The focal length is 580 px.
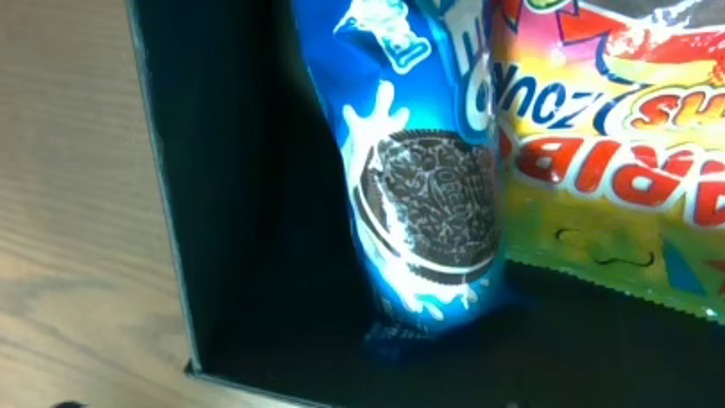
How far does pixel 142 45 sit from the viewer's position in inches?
4.44

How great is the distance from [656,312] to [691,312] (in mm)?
11

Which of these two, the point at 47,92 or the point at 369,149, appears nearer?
the point at 369,149

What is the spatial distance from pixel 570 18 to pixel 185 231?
0.112m

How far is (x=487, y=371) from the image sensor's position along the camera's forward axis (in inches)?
6.65

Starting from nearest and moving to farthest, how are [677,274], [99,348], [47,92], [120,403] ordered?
[677,274] → [47,92] → [99,348] → [120,403]

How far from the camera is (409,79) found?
136 mm

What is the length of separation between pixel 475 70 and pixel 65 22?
0.506 ft

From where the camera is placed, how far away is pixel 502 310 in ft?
0.621

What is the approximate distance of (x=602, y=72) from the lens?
0.162m

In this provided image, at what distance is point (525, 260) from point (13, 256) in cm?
25.3

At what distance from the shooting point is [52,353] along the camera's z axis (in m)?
0.325

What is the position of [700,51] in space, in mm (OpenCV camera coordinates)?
(82, -37, 155)

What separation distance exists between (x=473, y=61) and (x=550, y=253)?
0.090m

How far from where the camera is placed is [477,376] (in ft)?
0.547

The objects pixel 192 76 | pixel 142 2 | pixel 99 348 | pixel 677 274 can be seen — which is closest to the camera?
pixel 142 2

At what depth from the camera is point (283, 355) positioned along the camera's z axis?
0.559 feet

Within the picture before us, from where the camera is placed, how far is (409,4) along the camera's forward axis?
0.128 meters

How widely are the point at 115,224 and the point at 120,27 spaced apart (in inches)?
3.69

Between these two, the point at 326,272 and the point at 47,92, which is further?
the point at 47,92

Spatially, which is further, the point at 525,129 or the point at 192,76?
the point at 525,129

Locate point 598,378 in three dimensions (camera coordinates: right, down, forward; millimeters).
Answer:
(66, 49, 170)

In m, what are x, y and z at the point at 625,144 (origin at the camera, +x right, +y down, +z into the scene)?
(0.073, -0.017, 0.175)
